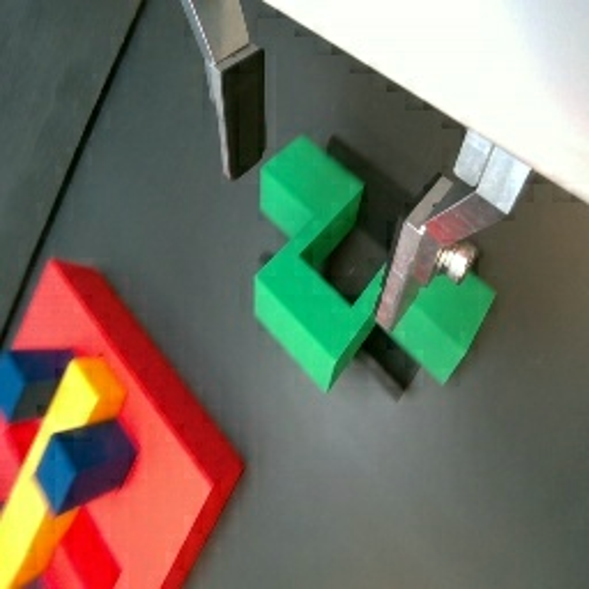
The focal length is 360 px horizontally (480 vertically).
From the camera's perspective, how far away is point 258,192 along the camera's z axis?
324 mm

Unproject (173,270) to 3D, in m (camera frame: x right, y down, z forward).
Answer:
(-0.112, -0.020, 0.353)

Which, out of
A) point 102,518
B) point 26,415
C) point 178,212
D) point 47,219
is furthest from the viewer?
point 47,219

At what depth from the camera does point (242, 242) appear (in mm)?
327

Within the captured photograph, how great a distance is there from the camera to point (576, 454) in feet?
0.74

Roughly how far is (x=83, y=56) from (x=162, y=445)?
0.32 meters

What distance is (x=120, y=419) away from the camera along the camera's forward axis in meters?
0.30

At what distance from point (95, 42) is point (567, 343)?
474 millimetres

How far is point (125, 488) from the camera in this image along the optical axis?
0.948ft

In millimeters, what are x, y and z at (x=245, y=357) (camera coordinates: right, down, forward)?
(-37, 40, 318)

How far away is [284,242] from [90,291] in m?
0.19

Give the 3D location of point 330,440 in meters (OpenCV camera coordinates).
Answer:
(0.034, 0.085, 0.285)

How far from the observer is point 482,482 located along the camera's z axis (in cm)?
24.4

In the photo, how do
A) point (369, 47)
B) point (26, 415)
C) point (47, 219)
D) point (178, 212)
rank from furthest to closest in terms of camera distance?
point (47, 219) > point (178, 212) > point (26, 415) > point (369, 47)

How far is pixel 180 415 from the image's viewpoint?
29.8 centimetres

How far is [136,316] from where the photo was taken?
1.200ft

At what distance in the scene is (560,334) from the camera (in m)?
0.23

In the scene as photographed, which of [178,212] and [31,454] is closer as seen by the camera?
[31,454]

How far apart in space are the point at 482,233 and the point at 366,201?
0.273ft

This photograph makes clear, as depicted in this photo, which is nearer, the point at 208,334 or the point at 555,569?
the point at 555,569

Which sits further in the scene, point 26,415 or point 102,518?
point 102,518

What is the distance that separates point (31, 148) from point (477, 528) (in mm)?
497

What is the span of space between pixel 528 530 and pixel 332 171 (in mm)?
223
